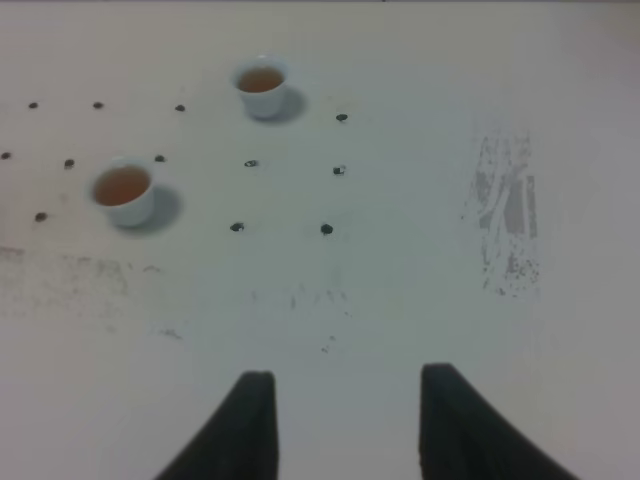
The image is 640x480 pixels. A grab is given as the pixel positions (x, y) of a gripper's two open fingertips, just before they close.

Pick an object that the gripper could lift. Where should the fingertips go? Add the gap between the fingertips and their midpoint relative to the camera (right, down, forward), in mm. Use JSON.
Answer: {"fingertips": [[223, 105], [303, 90]], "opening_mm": 76, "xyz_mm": [-52, -136, 562]}

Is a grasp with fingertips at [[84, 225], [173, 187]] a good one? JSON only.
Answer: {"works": true}

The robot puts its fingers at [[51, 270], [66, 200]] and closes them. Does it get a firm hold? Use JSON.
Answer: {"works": false, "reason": "misses"}

